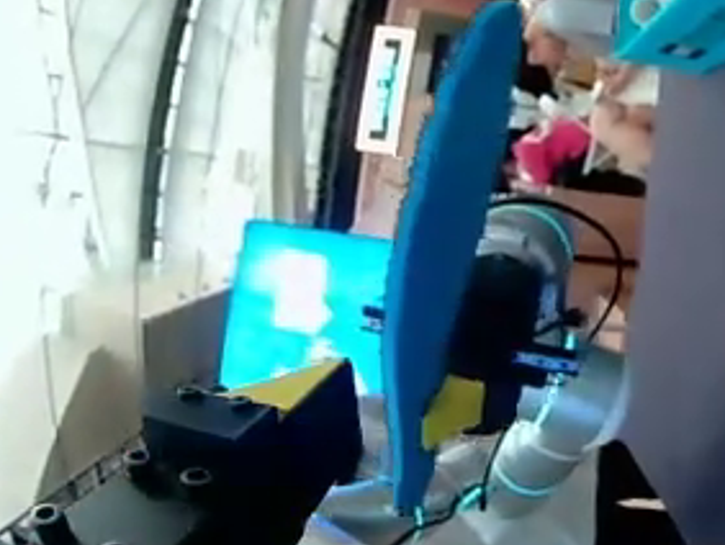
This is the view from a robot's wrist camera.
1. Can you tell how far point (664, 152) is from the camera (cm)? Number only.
79.2
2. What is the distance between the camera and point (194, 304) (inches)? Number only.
238.0
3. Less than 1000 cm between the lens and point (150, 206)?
Yes
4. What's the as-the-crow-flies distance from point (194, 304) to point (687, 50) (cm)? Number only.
603.3
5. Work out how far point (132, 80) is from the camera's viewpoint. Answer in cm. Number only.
525.7
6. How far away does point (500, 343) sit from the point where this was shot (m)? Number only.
0.321
